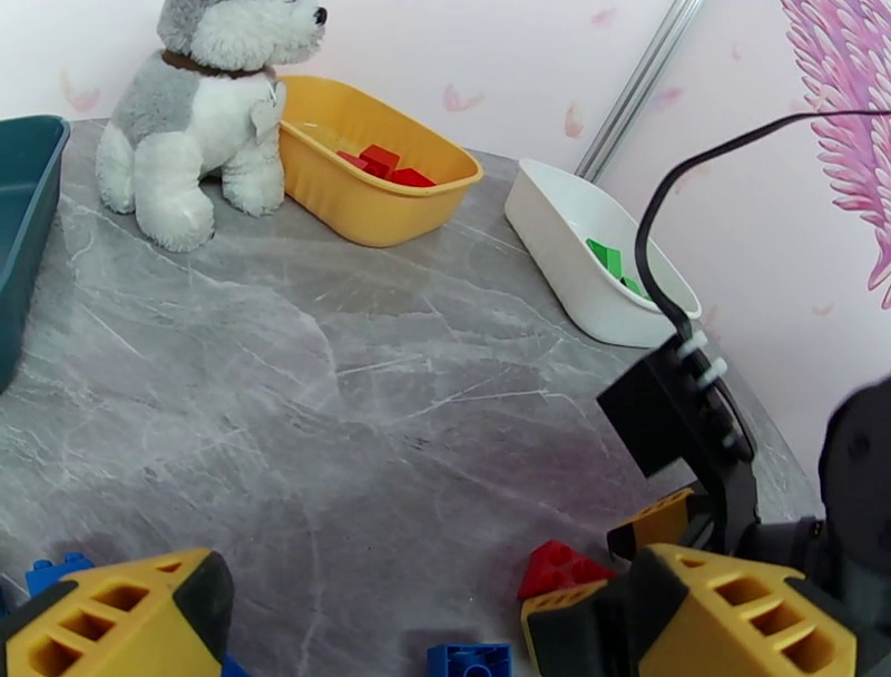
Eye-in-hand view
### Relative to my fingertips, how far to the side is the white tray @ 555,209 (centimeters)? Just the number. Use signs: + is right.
+11

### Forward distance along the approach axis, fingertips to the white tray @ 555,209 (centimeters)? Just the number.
37

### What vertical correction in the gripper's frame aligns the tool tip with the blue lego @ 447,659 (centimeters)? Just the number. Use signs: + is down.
+10

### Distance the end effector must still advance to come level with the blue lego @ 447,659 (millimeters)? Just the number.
24

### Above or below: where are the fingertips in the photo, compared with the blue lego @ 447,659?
above

